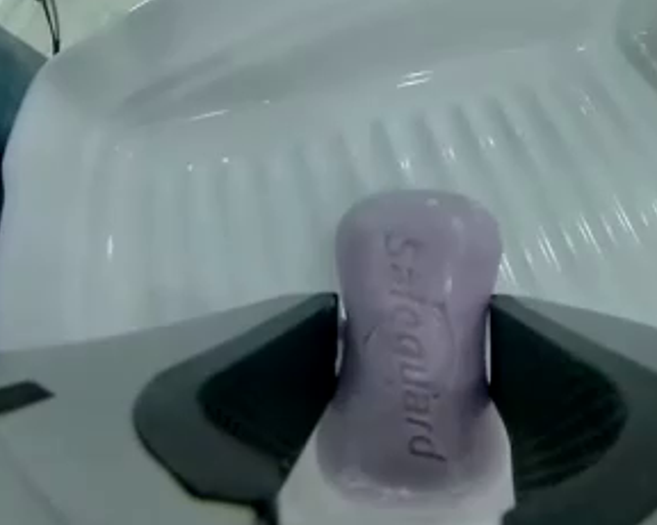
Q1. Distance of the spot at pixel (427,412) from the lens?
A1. 94 millimetres.

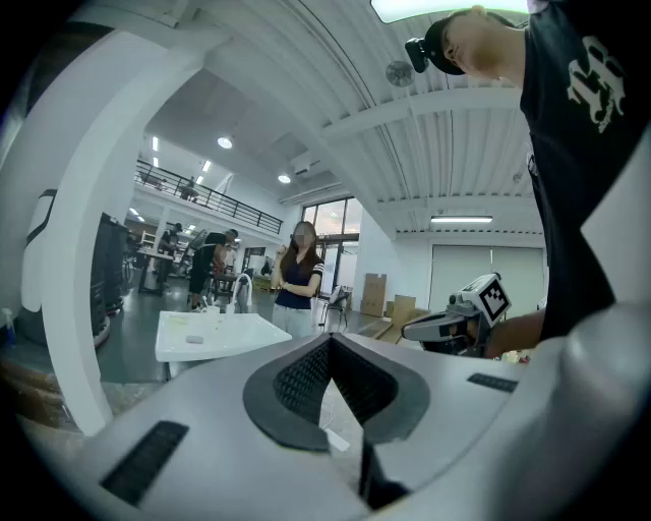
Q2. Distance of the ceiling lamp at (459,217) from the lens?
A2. 2357 millimetres.

